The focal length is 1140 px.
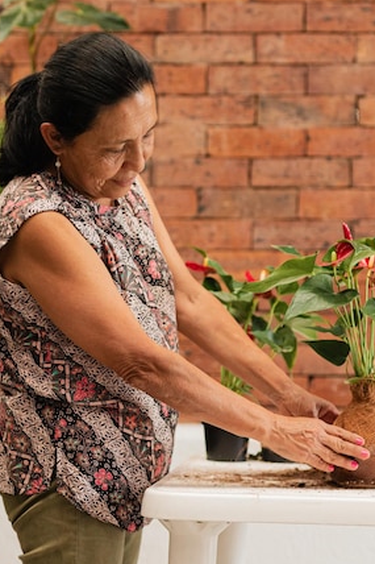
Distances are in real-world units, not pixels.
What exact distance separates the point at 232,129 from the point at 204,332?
135 cm

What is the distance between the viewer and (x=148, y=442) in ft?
5.90

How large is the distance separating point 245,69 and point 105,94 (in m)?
1.66

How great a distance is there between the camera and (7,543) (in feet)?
10.9

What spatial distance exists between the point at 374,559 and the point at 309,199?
103 cm

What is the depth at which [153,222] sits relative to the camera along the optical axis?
6.81 ft

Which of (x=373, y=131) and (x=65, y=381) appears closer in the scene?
(x=65, y=381)

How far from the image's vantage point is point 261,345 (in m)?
2.49

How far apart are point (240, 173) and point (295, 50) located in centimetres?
40

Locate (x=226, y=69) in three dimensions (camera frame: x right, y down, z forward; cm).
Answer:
(12, -63, 334)

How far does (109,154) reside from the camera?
70.3 inches

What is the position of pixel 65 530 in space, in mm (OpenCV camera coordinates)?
(-187, 379, 1757)

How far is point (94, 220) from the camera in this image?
1.83 meters

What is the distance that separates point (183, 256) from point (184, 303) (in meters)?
1.30

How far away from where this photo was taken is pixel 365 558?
3.18 m

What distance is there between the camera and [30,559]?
5.86 feet

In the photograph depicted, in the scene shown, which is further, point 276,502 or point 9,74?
point 9,74

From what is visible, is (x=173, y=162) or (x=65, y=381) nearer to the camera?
(x=65, y=381)

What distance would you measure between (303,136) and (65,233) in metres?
1.75

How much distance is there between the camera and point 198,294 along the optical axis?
2.14 m

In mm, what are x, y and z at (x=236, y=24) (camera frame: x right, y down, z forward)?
(144, -761, 3330)
